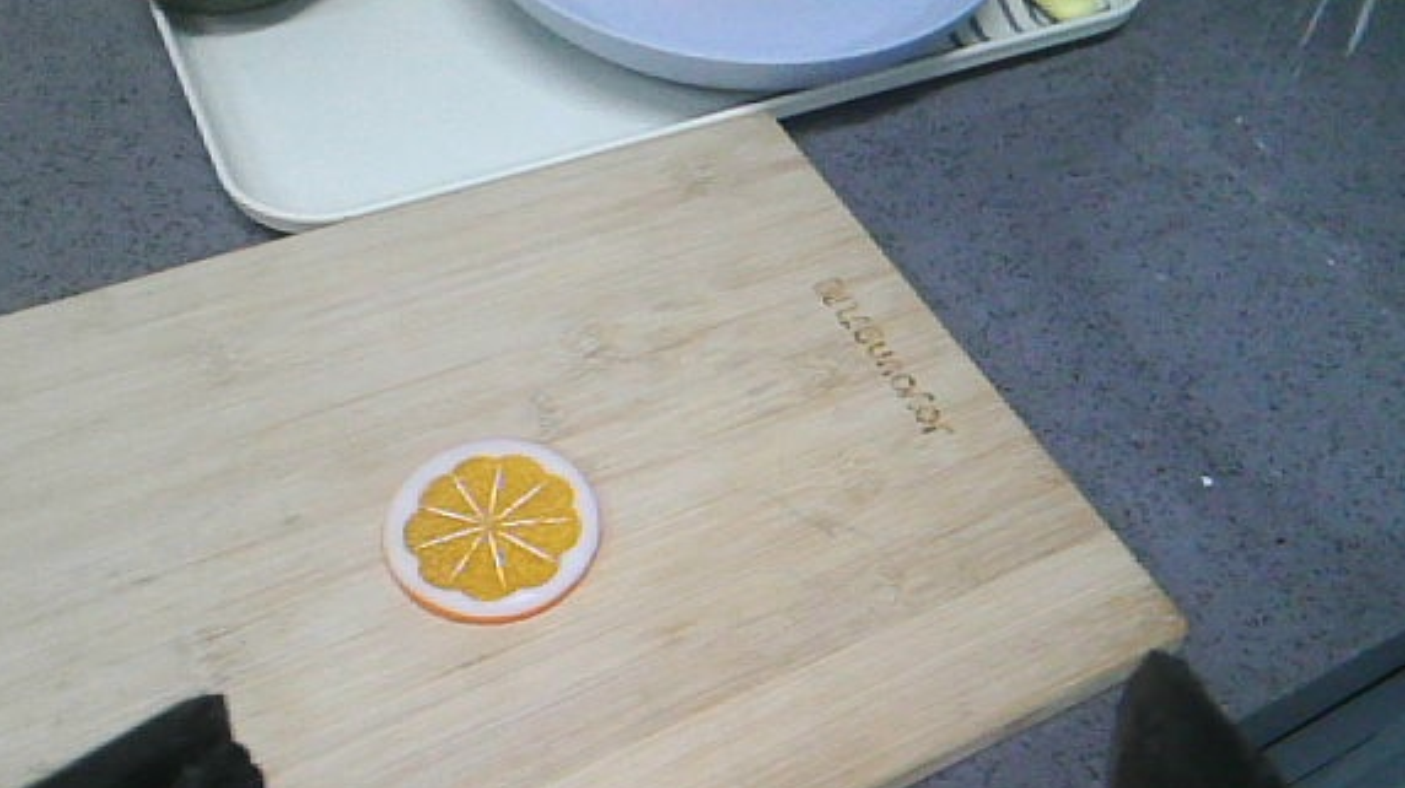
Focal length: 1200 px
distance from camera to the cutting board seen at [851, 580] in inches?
Close to 13 inches.
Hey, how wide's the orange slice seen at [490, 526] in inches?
Roughly 2 inches.
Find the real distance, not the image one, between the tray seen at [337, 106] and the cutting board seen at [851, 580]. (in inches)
Looks like 11 inches.
